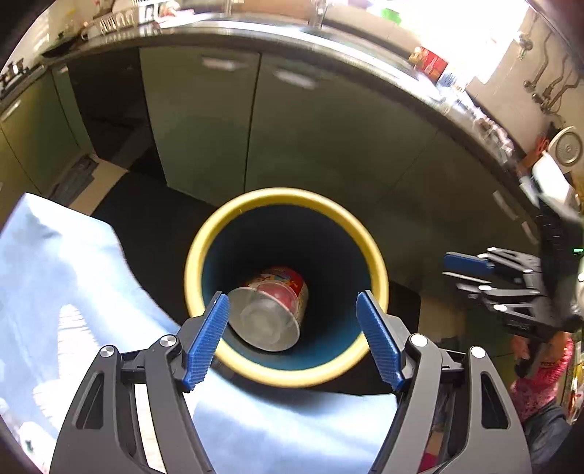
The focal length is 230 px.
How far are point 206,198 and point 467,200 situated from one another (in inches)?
36.27

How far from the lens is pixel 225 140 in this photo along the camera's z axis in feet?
1.92

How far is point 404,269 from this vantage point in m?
0.79

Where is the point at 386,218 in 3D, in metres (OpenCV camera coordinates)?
(0.282, -0.063, 0.613)

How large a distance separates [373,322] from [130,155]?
45.64 inches

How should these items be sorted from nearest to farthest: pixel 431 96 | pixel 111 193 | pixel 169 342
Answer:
1. pixel 169 342
2. pixel 431 96
3. pixel 111 193

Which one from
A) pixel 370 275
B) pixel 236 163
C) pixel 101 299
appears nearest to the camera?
pixel 101 299

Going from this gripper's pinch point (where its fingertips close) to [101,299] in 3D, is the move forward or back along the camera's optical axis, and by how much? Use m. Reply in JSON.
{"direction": "forward", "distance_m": 0.024}

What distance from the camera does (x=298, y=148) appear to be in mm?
528

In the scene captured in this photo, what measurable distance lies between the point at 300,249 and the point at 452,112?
1.559ft

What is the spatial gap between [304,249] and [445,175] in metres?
0.39

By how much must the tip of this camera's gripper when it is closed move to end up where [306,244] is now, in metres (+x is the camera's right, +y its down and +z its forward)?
(0.024, -0.029, 0.192)

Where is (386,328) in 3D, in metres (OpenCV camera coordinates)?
(0.039, 0.036, 0.080)

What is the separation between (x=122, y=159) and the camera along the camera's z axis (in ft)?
2.84

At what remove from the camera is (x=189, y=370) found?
63 mm

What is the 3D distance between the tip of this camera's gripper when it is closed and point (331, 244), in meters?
0.17

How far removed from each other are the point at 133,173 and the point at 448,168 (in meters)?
1.33

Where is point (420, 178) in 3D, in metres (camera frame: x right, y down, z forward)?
(0.309, -0.147, 0.454)

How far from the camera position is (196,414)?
0.405 feet

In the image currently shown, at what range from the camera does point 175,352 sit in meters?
0.07

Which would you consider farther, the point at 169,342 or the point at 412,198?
the point at 412,198

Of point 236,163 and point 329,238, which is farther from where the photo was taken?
point 236,163

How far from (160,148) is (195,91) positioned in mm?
348

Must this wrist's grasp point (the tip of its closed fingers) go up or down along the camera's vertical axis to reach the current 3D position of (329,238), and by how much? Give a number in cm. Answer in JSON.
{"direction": "up", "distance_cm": 3.8}

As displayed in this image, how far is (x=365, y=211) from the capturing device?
0.62 metres

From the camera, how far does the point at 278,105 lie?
0.44 m

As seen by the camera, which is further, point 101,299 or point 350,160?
point 350,160
